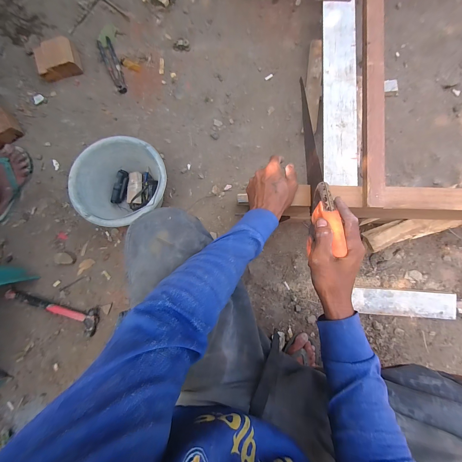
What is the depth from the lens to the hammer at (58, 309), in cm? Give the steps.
Edge pixels: (9, 289), (96, 330)
True size across the line of sight ≈ 31.7 cm
Size in the image = sqrt((96 - 9)^2 + (330 - 289)^2) = 96 px
Focal length ≈ 220 px
Depth = focal length * true size / size in the image = 220 * 31.7 / 96 = 72.6 cm
